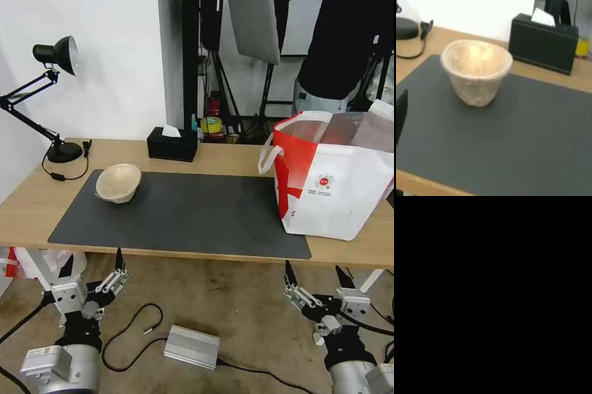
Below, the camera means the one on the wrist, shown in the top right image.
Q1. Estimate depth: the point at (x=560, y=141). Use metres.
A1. roughly 0.457 m

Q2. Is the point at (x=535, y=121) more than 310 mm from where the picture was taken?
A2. yes

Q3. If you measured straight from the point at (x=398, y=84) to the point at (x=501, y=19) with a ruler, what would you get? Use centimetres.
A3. roughly 50.4 cm

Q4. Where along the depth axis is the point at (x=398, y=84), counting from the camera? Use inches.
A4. roughly 20.6 in

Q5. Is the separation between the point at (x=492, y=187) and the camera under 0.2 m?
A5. no

